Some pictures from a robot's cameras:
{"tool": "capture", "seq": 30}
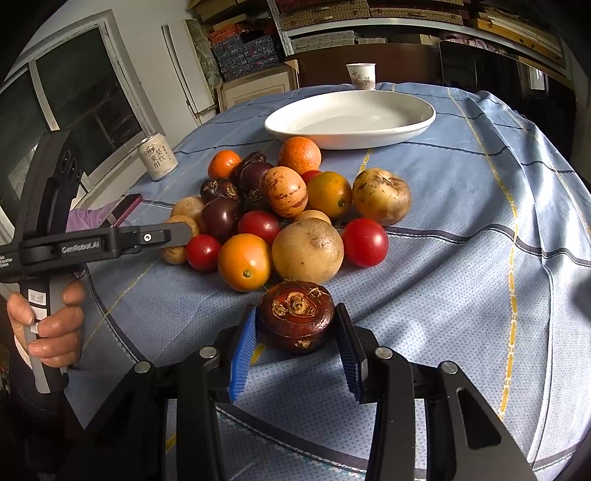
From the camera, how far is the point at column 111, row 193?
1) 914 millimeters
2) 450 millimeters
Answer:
1)
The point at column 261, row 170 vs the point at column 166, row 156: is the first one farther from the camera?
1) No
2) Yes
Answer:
1)
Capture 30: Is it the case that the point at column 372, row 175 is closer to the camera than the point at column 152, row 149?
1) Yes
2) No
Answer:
1)
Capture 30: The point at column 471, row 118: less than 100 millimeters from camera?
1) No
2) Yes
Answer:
1)
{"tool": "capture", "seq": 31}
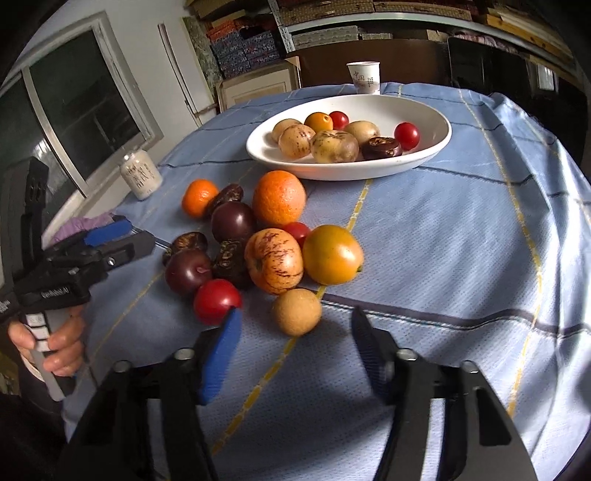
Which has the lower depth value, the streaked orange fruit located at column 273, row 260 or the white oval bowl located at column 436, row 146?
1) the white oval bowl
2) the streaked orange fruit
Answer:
2)
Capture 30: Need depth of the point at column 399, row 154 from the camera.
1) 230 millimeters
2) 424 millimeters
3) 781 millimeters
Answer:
1)
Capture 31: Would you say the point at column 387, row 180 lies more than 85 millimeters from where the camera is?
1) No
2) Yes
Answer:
2)
